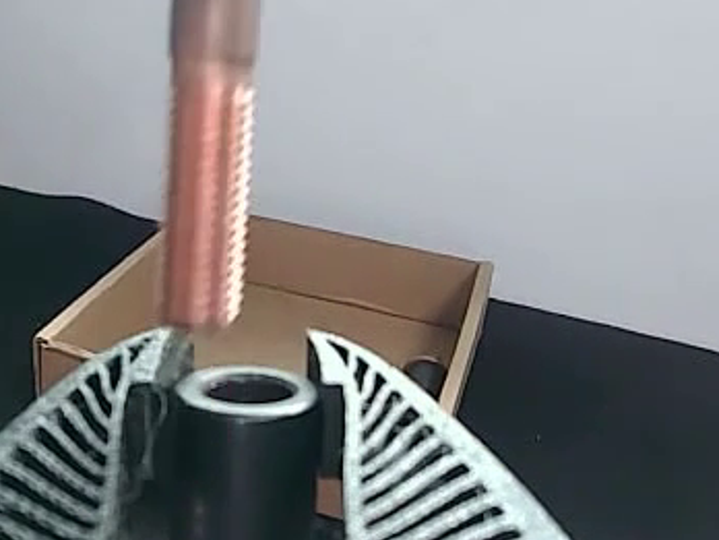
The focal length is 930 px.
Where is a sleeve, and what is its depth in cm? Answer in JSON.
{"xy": [240, 536], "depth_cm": 11.4}
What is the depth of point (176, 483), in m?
0.12
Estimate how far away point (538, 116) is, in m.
0.46
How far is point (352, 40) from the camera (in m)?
0.49
